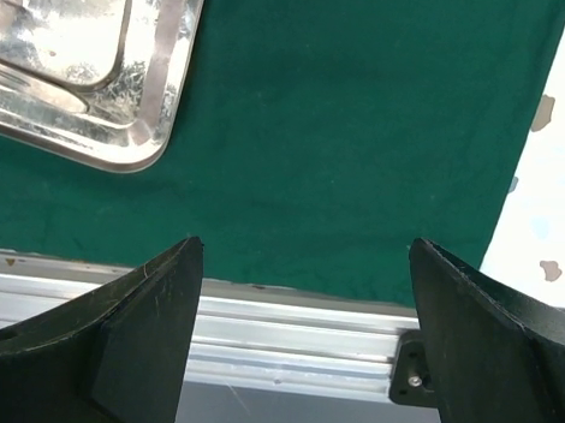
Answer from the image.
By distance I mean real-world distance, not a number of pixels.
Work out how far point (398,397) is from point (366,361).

Roughly 3.7 centimetres.

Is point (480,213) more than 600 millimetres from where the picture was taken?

nope

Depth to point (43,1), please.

Close to 23.7 centimetres.

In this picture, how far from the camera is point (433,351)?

That's 12.2 centimetres.

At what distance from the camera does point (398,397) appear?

Looks like 35.2 centimetres.

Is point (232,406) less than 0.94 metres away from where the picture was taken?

yep

